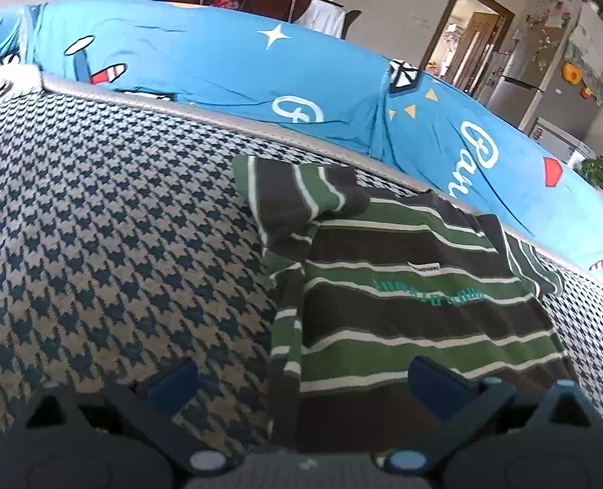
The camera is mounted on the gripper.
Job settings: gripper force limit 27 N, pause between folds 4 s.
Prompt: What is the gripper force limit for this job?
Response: The gripper force limit is 27 N.

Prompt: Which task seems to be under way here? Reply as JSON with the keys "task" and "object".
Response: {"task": "folding clothes", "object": "striped long-sleeved top"}

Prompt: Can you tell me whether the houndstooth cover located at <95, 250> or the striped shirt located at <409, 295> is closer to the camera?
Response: the houndstooth cover

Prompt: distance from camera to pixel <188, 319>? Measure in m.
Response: around 0.207 meters

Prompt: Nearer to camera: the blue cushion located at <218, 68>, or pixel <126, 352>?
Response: pixel <126, 352>

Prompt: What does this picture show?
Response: A striped green, dark and white garment lies on a houndstooth-patterned surface in front of a robot gripper, with a long blue printed cushion or cover behind it.

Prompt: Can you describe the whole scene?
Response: A long-sleeved striped top is spread on a surface covered in houndstooth fabric, with one sleeve folded and hanging down along its side. Dark gripper parts with blue pads show along the bottom edge. Behind the top runs a long blue printed cushion or cover, and a room with a doorway and a grey fridge is visible beyond it.

